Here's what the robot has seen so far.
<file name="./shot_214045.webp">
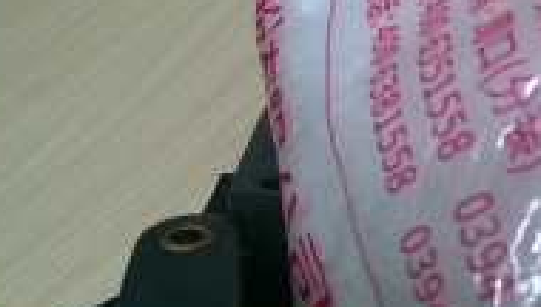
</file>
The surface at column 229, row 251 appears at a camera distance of 0.076 m.
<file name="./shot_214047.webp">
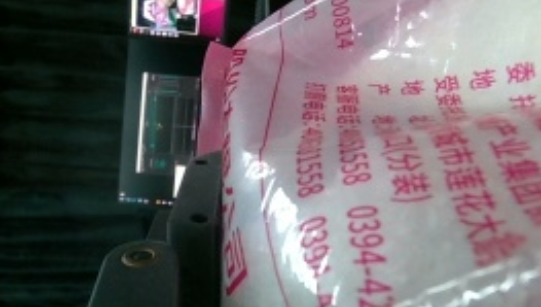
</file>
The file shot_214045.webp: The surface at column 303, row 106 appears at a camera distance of 0.075 m.
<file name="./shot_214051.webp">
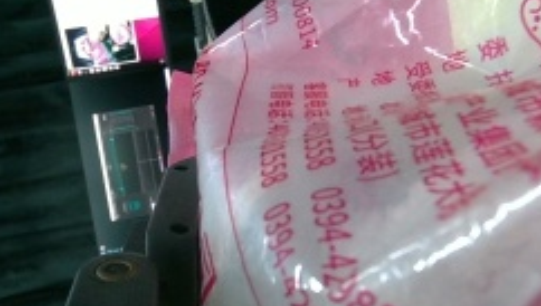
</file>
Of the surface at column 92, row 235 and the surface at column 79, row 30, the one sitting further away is the surface at column 92, row 235.
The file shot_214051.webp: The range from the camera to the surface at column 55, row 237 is 2.147 m.
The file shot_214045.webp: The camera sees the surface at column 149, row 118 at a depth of 0.263 m.
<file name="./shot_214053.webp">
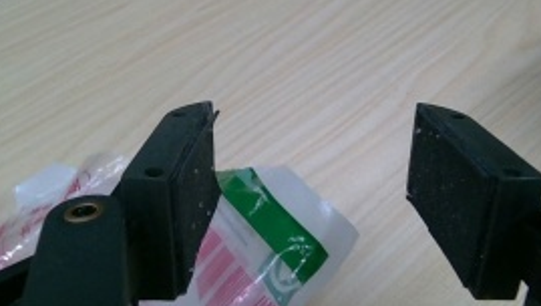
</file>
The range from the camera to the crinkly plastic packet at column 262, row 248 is 0.129 m.
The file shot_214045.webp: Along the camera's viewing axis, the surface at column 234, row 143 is 0.229 m out.
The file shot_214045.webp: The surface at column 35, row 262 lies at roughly 0.248 m from the camera.
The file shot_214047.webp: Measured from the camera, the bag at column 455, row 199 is 0.073 m away.
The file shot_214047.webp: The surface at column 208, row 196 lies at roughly 0.111 m from the camera.
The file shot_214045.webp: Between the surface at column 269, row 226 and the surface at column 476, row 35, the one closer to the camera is the surface at column 476, row 35.
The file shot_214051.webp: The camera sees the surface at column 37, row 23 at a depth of 2.166 m.
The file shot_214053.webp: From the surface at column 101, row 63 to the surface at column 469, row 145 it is 0.279 m.
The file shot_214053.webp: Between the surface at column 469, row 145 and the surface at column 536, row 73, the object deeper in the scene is the surface at column 536, row 73.
